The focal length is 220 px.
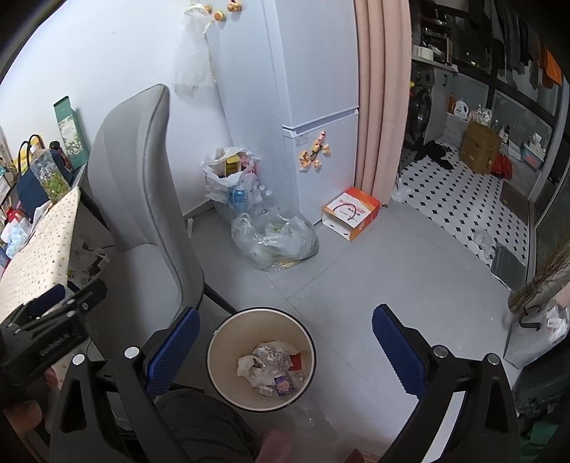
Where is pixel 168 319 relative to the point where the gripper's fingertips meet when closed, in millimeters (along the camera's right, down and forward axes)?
(-295, 154, 342)

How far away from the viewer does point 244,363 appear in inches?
22.85

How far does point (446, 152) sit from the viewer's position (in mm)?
1682

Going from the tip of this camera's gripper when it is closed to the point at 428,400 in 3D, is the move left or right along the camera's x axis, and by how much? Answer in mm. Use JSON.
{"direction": "right", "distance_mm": 42}

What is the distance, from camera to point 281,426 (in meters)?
0.607

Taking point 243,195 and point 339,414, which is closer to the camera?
point 339,414

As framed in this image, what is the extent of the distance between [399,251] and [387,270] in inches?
5.70

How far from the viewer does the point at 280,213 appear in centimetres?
94.3

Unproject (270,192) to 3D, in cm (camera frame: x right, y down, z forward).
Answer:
(-7.4, -26.7, 110.5)

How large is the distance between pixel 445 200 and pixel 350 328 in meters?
1.176

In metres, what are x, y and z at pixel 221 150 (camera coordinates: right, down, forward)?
(-0.353, -0.518, 1.103)

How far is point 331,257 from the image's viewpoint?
1.060m

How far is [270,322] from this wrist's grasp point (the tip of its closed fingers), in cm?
43.8

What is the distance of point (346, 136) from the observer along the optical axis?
0.945 m

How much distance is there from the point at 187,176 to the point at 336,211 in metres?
0.863

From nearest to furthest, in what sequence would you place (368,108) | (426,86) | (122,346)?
1. (122,346)
2. (368,108)
3. (426,86)

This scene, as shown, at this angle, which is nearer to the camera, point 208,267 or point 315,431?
point 315,431

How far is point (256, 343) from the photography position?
2.106ft

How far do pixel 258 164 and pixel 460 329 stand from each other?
1.298m

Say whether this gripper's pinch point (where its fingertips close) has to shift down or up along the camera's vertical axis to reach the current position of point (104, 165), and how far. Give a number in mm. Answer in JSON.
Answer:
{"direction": "up", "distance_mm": 279}

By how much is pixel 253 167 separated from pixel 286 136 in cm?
36.1

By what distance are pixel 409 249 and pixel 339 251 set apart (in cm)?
39.5

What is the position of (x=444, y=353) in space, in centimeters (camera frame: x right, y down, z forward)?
(6.2, 4.3, 6.1)

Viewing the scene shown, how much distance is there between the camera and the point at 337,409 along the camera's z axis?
63.2cm

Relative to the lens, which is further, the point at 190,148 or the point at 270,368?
the point at 190,148

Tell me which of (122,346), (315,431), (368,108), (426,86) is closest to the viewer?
(122,346)

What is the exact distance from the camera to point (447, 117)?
1596 mm
